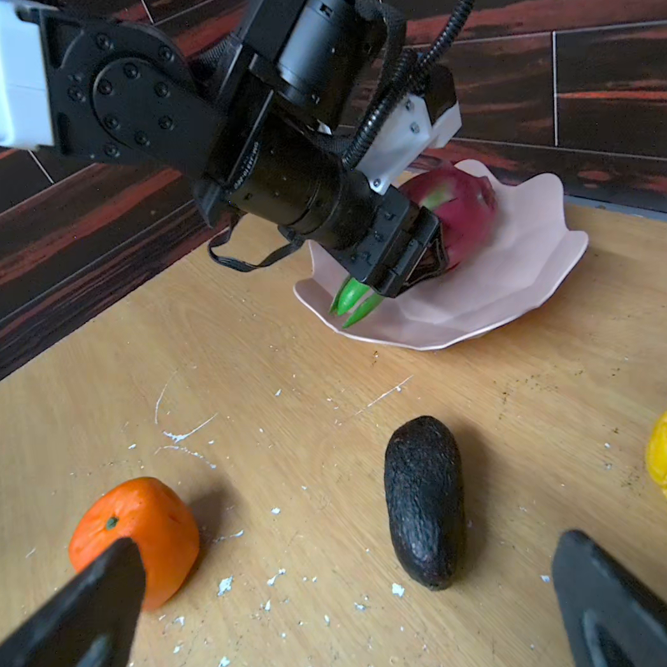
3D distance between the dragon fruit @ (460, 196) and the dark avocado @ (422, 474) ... 22.2 cm
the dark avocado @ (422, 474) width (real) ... 4.3 cm
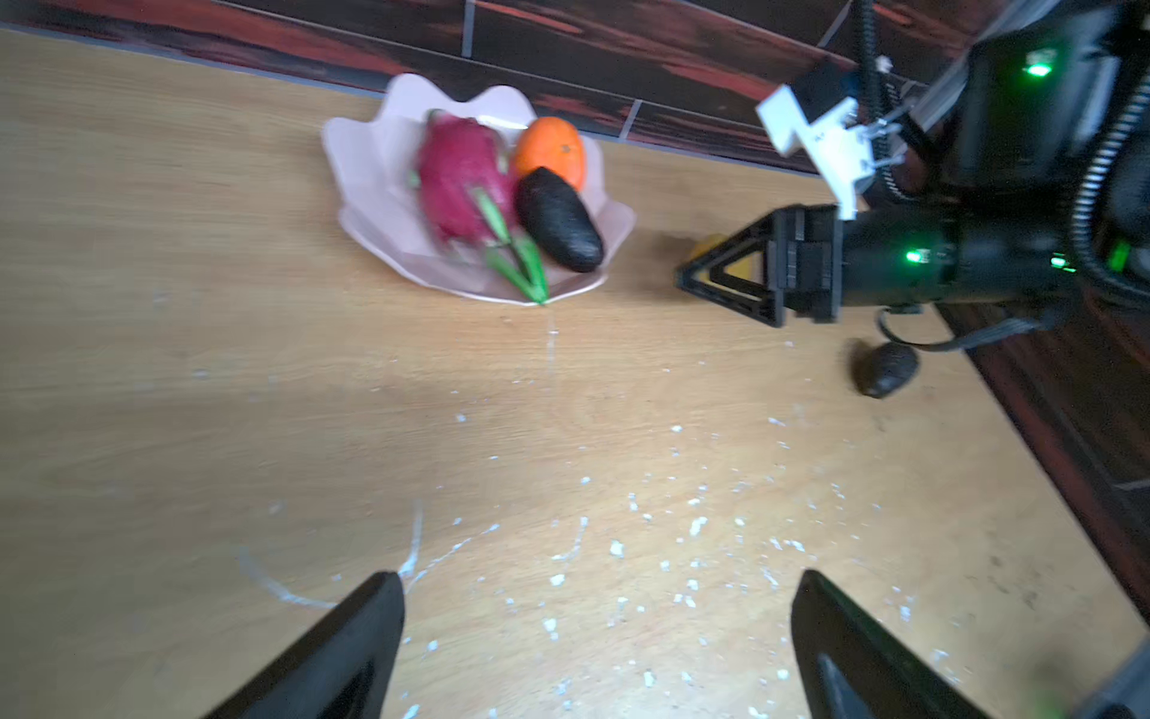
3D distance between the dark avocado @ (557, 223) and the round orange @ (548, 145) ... 7.6 cm
